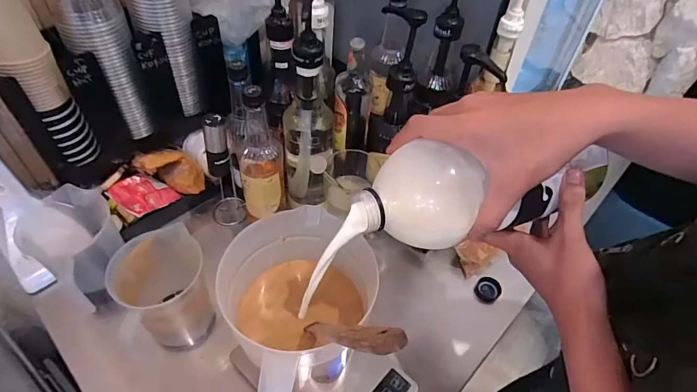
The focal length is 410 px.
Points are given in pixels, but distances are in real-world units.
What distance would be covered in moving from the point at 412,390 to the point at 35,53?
684mm

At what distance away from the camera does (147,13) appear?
60.5 centimetres

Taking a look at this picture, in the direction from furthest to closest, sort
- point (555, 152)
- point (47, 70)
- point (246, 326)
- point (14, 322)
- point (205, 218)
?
point (14, 322), point (205, 218), point (47, 70), point (246, 326), point (555, 152)

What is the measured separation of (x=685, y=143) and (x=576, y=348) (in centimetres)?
19.1

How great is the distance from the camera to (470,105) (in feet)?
1.207

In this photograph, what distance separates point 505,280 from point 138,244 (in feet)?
1.853

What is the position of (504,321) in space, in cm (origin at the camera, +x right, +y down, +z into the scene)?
(25.7, 20.8, 67.8)

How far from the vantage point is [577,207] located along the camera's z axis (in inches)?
14.93

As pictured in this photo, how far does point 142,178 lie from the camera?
70.7cm

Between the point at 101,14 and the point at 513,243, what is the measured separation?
0.609m

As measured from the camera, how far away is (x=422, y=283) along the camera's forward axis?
2.337ft

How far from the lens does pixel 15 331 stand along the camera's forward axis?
0.838 metres

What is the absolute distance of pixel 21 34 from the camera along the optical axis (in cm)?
53.3

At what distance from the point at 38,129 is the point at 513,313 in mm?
774

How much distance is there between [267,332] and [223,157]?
1.015 feet

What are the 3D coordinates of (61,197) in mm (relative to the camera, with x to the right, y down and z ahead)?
(-407, 2, 581)

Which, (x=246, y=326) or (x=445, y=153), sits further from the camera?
(x=246, y=326)

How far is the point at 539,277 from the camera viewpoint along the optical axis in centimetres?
39.8

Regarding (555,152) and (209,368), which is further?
(209,368)

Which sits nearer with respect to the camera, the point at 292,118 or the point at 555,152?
the point at 555,152

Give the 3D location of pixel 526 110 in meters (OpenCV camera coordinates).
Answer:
(0.152, -0.073, 0.349)

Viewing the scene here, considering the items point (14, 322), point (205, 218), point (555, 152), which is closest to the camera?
point (555, 152)

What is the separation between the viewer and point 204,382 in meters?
0.581
